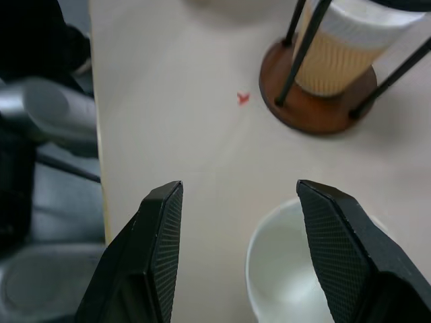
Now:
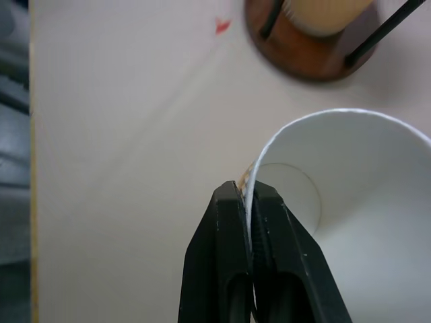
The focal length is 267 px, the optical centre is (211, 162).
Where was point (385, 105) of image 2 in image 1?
[390, 148]
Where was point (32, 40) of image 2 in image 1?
[100, 127]
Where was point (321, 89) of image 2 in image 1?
[332, 140]
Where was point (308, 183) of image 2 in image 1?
hidden
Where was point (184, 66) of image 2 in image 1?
[217, 135]
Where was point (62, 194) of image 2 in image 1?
hidden
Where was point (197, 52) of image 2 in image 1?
[226, 121]
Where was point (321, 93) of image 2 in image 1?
[332, 144]
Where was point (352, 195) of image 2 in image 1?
hidden
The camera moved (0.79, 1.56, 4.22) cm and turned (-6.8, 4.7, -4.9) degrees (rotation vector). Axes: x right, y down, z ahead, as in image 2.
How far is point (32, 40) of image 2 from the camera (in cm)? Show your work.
In image 1: (100, 127)
Lens distortion: small
Without the rotation = (100, 127) rotated by (6.8, -4.7, 4.9) degrees = (75, 81)
Disparity in x = 75 − 32 = 43 px
Pixels from centre = 75 − 211 = -136 px
Depth = (focal length × move right − pixels from centre × move ahead) ÷ disparity = (267 × 0.79 − (-136) × 4.22) ÷ 43 = (210.93 − (-573.92)) ÷ 43 = 784.85 ÷ 43 = 18.3 cm
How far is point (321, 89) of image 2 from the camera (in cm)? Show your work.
In image 1: (332, 140)
Lens distortion: small
Without the rotation = (332, 140) rotated by (6.8, -4.7, 4.9) degrees = (311, 118)
Disparity in y = 118 − 89 = 29 px
Pixels from centre = 118 − 162 = -44 px
Depth = (focal length × move down − pixels from centre × move ahead) ÷ disparity = (267 × 1.56 − (-44) × 4.22) ÷ 29 = (416.52 − (-185.68)) ÷ 29 = 602.2 ÷ 29 = 20.8 cm
